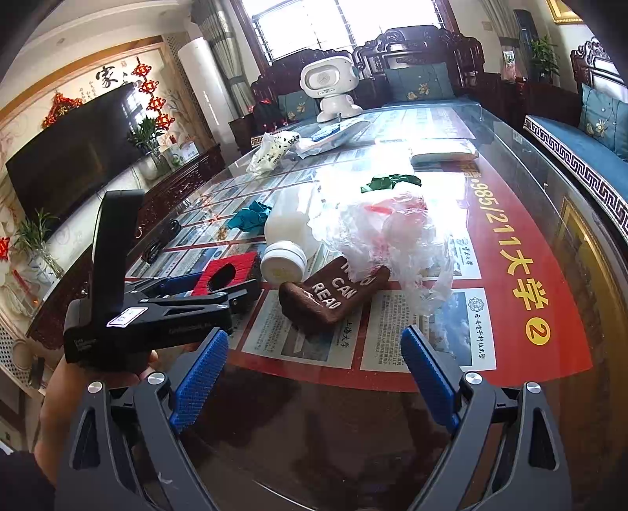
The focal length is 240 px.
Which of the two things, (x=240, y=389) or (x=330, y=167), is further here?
(x=330, y=167)

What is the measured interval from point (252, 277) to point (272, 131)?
2.02 metres

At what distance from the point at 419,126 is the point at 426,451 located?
71.4 cm

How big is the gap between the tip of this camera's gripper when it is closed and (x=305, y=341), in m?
0.06

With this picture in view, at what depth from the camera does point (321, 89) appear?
85.8 centimetres

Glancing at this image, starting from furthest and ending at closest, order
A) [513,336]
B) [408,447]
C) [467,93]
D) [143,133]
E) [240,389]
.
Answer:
[143,133]
[467,93]
[240,389]
[513,336]
[408,447]

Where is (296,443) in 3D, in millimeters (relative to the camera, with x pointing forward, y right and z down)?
(125, -10, 117)

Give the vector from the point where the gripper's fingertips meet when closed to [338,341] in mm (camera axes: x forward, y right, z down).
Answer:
(49, 19, 23)

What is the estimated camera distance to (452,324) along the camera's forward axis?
15.4cm

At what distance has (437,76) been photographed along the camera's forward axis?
125.5 centimetres

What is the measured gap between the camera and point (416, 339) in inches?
3.87

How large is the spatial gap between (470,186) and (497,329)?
0.743 ft

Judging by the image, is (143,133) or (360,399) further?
(143,133)

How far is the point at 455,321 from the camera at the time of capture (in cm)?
15.4

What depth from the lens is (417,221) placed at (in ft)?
0.53

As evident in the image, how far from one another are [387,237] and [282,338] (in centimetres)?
11.9

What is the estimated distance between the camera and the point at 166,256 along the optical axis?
408 mm

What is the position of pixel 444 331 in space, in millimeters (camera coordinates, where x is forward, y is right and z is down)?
(152, 96, 49)

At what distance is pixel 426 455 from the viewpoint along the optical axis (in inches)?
3.73

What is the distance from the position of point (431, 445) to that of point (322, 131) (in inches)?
26.58

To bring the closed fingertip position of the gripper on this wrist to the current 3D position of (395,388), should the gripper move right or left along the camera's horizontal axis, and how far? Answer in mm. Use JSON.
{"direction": "right", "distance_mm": 53}

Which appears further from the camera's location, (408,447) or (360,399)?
(360,399)

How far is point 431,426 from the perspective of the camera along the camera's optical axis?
0.11 metres

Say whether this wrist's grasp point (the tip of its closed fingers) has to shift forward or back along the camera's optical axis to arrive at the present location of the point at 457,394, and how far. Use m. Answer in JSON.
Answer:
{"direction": "back", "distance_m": 0.065}

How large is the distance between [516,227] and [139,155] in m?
2.55

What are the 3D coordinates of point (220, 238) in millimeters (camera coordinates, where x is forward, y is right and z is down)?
(378, -152, -42)

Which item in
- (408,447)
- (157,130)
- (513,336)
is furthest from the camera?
(157,130)
